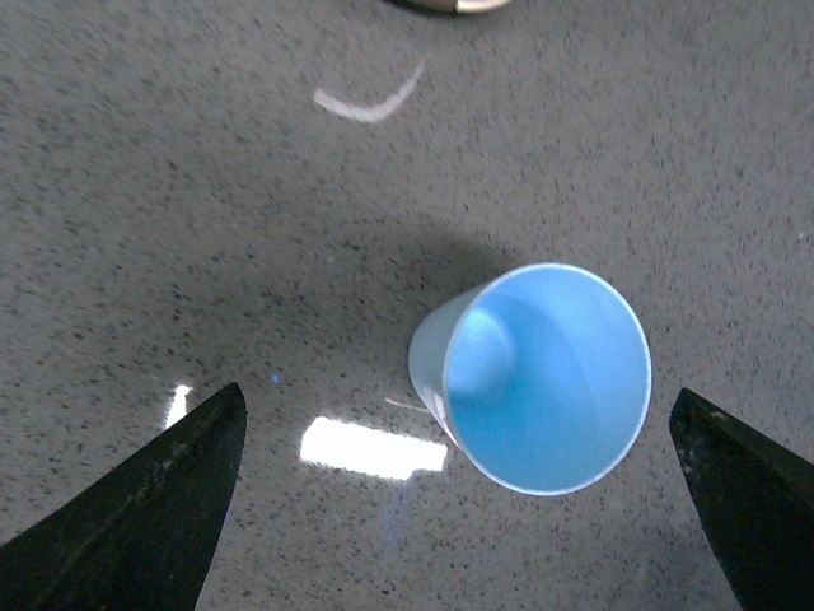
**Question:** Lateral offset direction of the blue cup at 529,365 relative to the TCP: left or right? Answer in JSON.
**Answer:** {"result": "right"}

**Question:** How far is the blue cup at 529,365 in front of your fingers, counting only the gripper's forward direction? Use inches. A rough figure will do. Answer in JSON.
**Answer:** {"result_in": 5}

